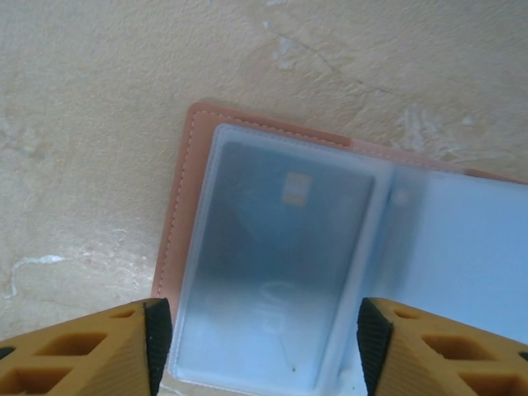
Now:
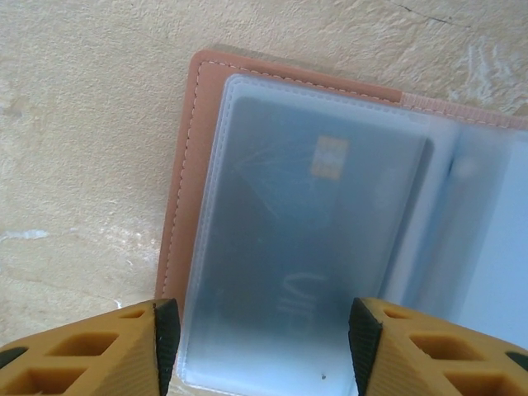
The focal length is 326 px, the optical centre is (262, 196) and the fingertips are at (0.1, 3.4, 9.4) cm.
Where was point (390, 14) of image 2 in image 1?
[346, 85]
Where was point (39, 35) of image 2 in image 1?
[64, 94]
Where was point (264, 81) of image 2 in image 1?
[246, 128]
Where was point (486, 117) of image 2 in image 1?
[414, 159]
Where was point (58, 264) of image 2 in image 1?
[71, 285]
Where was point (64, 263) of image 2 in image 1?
[76, 284]
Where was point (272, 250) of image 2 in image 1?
[251, 262]
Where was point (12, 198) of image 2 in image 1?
[32, 228]
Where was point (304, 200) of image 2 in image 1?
[277, 222]
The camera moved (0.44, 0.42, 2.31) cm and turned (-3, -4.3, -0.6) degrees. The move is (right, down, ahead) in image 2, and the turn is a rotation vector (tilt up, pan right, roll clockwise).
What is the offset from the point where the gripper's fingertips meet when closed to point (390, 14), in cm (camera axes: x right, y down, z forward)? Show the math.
Match in image 1: (346, 85)
Lens distortion: small
Without the rotation = (346, 85) rotated by (3, 4.3, 0.6) degrees = (376, 64)
Parallax in y = 64 − 14 = 50 px
Pixels from centre = 64 − 196 = -132 px
Depth = (focal length × move down − pixels from centre × move ahead) / parallax = (326 × 0.42 − (-132) × 2.31) / 50 = (136.92 − (-304.92)) / 50 = 441.84 / 50 = 8.8 cm
Right of the camera = (x − centre x) × depth / focal length = (390 − 262) × 8.8 / 326 = 3.5 cm
Down from the camera = (y − centre y) × depth / focal length = (14 − 196) × 8.8 / 326 = -4.9 cm
Offset = (right, down, depth) − fingertips = (3.5, -4.9, 8.8) − (0.1, 3.4, 9.4) = (3.4, -8.3, -0.6) cm
Would the fingertips close on that exact spot? no
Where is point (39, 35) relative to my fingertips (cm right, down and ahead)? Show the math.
Match in image 1: (64, 94)
Lens distortion: small
Without the rotation = (64, 94) rotated by (3, 4.3, 0.6) degrees = (94, 78)
Parallax in x = 94 − 39 = 55 px
Pixels from centre = 94 − 262 = -168 px
Depth = (focal length × move right − pixels from centre × move ahead) / parallax = (326 × 0.44 − (-168) × 2.31) / 55 = (143.44 − (-388.08)) / 55 = 531.52 / 55 = 9.7 cm
Right of the camera = (x − centre x) × depth / focal length = (39 − 262) × 9.7 / 326 = -6.6 cm
Down from the camera = (y − centre y) × depth / focal length = (35 − 196) × 9.7 / 326 = -4.8 cm
Offset = (right, down, depth) − fingertips = (-6.6, -4.8, 9.7) − (0.1, 3.4, 9.4) = (-6.7, -8.2, 0.3) cm
Would the fingertips close on that exact spot? no
